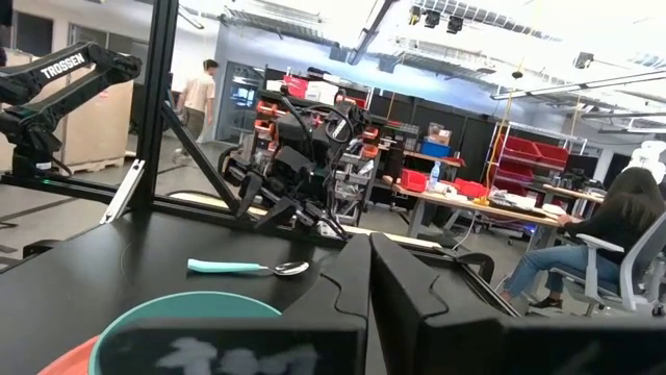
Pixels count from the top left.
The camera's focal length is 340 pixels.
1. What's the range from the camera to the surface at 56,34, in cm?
431.2 cm
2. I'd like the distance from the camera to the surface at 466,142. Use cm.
380.3 cm
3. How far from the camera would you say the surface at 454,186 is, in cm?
239.0 cm
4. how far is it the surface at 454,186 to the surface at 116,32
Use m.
4.688 m
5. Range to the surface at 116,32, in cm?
438.6 cm
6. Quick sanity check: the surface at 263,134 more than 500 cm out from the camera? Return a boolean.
false
